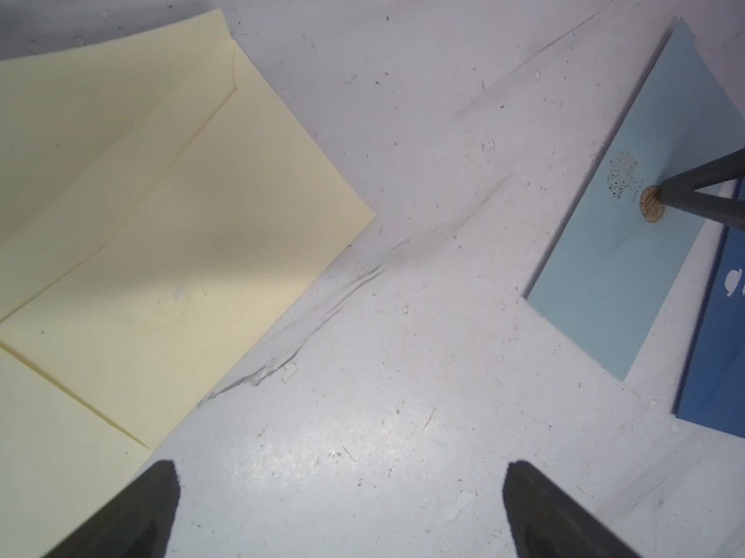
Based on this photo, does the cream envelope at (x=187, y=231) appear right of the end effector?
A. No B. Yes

A.

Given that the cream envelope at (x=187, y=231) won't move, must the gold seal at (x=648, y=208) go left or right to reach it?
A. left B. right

A.

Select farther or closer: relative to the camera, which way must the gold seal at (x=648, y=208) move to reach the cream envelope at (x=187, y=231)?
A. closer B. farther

A.

